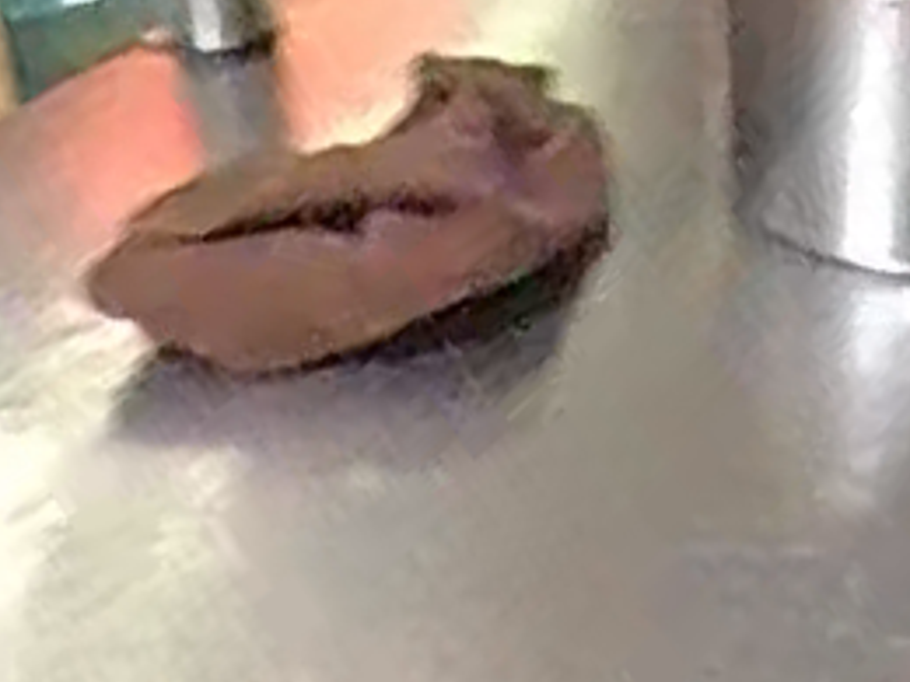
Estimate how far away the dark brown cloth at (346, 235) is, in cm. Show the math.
Opposite edges: (159, 348), (595, 118)
Actual span ≈ 15.0 cm
Span in pixels = sqrt((595 - 159)^2 + (348 - 118)^2) = 493 px
Focal length ≈ 2080 px
Depth = focal length * actual span / span in pixels = 2080 * 15.0 / 493 = 63.3 cm
